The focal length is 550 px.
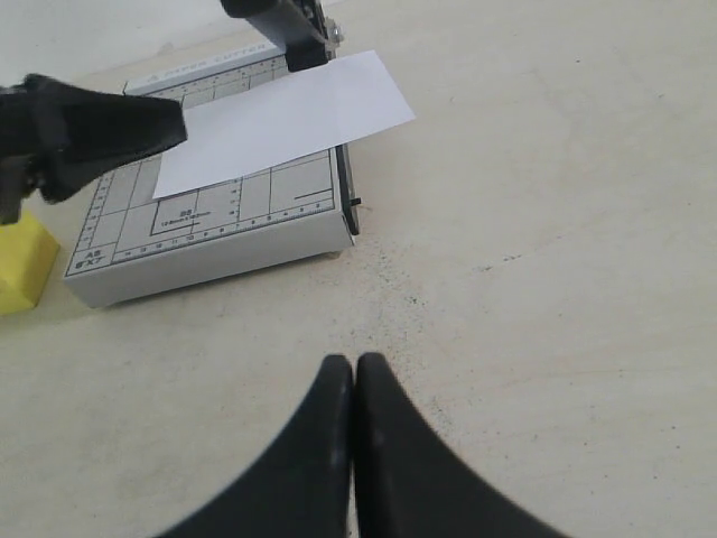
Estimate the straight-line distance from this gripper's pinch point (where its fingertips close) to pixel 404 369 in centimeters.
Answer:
16.4

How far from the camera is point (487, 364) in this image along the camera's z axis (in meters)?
0.269

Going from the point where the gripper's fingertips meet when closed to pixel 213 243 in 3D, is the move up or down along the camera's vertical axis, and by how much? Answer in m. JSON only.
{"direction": "up", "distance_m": 0.033}

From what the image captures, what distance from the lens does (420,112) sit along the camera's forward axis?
422mm

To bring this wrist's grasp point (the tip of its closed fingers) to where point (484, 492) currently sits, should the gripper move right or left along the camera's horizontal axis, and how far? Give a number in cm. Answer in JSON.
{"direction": "right", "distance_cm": 1.6}

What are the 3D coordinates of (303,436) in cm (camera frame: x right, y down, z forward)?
(-0.8, 2.8, 8.3)

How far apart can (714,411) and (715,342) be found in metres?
0.034

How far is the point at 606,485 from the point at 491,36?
36.5 cm

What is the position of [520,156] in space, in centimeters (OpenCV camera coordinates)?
(10.7, -5.8, 36.1)

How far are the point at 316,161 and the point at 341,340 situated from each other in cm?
11.8

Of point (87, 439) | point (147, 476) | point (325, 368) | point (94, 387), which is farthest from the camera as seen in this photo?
point (94, 387)

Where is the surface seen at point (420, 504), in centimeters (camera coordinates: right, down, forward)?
(0.8, 3.1, 6.6)

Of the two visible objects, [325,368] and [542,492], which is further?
[542,492]

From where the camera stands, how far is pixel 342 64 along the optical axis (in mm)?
429

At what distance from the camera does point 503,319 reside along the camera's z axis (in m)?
0.283

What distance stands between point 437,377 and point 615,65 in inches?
10.70

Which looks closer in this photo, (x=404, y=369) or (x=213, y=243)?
(x=404, y=369)

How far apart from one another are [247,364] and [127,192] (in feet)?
0.529

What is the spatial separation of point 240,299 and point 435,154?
166 mm

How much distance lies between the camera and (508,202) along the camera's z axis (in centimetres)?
33.7

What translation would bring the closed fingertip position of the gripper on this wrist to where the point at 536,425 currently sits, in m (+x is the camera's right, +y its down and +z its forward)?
(0.079, 0.047, 0.124)

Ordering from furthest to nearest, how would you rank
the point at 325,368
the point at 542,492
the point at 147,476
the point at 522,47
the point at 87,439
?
the point at 522,47 > the point at 87,439 > the point at 147,476 > the point at 542,492 > the point at 325,368

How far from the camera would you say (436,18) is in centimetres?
51.2

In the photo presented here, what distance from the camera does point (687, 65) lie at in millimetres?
377

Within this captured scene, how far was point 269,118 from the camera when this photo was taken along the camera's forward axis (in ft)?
1.322

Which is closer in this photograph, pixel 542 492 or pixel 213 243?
pixel 542 492

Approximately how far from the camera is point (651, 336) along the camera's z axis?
0.846 feet
